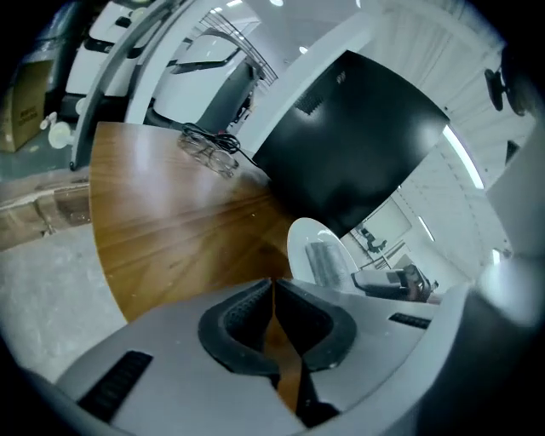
Checking: how far is the large dark panel @ x=358, y=146 from my camera right now in cm? Digits only. Answer: 29.2
From the camera, how far is the surface at x=192, y=203 in cm? Digits only. Answer: 20.8
